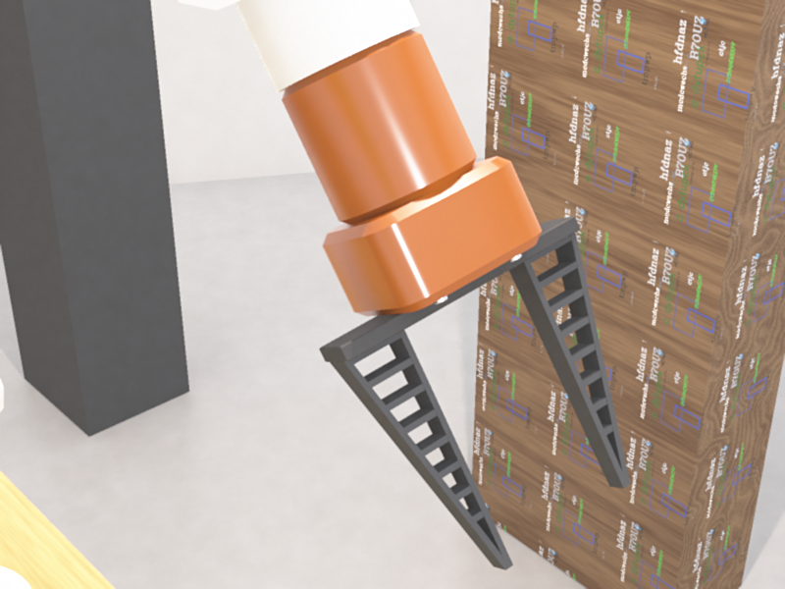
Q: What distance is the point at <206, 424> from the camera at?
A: 2.45 meters
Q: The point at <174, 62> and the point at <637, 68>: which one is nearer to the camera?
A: The point at <637, 68>
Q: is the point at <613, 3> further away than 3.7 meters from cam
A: No
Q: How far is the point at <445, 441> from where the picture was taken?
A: 0.46 meters
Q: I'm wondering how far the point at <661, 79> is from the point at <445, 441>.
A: 1.22 meters
